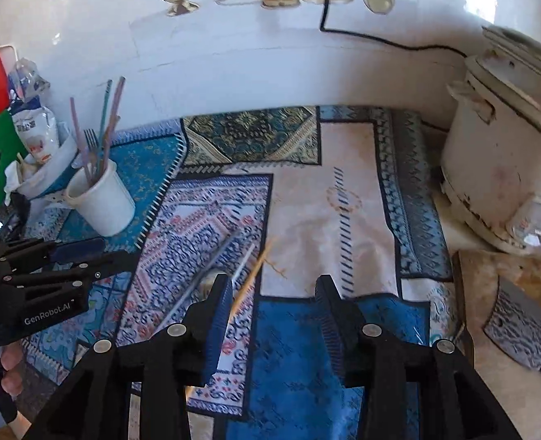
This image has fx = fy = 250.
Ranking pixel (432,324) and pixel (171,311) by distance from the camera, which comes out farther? pixel (171,311)
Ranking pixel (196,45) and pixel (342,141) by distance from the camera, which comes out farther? pixel (342,141)
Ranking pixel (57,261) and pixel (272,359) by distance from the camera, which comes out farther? pixel (272,359)
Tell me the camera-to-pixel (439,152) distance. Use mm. 345
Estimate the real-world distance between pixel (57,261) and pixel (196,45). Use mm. 350
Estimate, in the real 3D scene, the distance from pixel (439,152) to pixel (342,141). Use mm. 172
